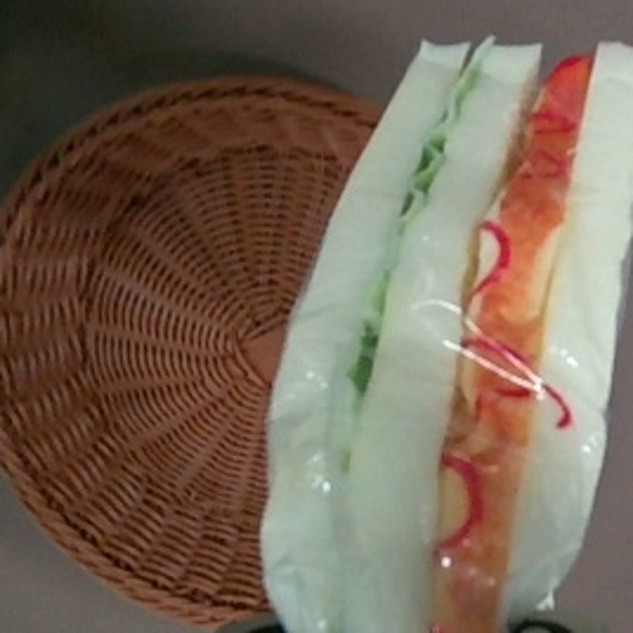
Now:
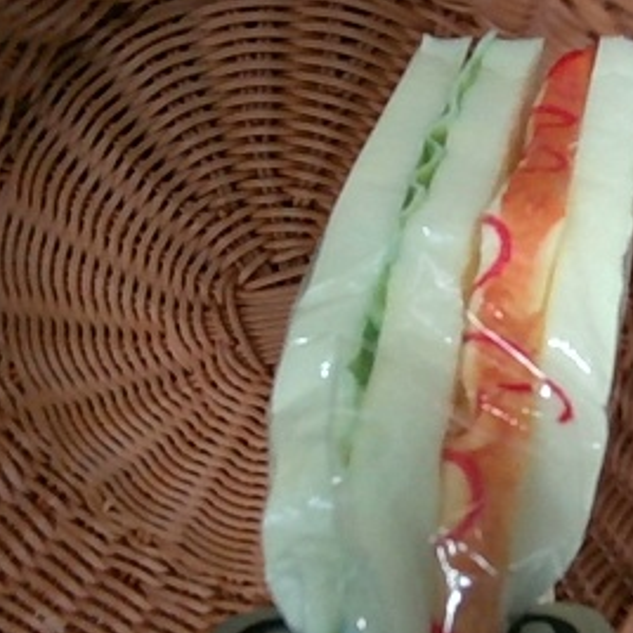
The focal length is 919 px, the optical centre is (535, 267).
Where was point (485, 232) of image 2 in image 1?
moved
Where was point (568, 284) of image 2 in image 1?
moved
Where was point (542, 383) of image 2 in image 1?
moved
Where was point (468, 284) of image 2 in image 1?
moved
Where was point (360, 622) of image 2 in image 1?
moved
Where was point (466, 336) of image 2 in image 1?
moved
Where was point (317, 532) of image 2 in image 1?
moved
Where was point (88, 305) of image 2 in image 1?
[155, 375]
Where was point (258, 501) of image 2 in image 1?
hidden
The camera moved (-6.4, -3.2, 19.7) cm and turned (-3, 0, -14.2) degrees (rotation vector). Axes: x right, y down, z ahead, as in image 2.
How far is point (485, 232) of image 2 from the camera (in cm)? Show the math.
Match in image 1: it moved, so can't triangulate
Estimated depth ≈ 13.9 cm
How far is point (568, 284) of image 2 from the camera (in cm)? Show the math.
Match in image 1: it moved, so can't triangulate
Estimated depth ≈ 13.9 cm
